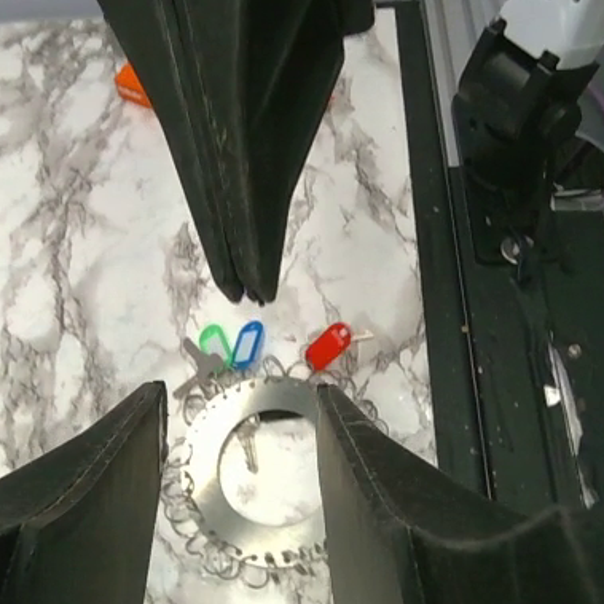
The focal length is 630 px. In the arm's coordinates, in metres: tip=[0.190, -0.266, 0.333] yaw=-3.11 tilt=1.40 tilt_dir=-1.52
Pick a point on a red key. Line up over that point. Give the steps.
Red key: pixel (330, 345)
Spot straight below the gripper: (294, 583)
Offset right in the image ≈ 0.033 m
Offset up in the image ≈ 0.169 m
Image right, in the arm's axes = (cos(yaw), sin(yaw)) = (cos(-3.11), sin(-3.11)) = (-1.000, -0.032)
Image up, in the arm's axes = (-sin(yaw), cos(yaw)) = (0.032, -1.000)
Move = offset right * image right + offset up * image up = 0.033 * (-1.000, -0.032) + 0.169 * (0.032, -1.000) = (-0.028, -0.170) m
New position = tip + move = (0.190, -0.266) + (-0.028, -0.170) = (0.162, -0.436) m
Distance to move = sqrt((-0.028)^2 + (-0.170)^2) = 0.172 m
Lined up before moving (within 0.02 m)? 0.172 >= 0.02, so no
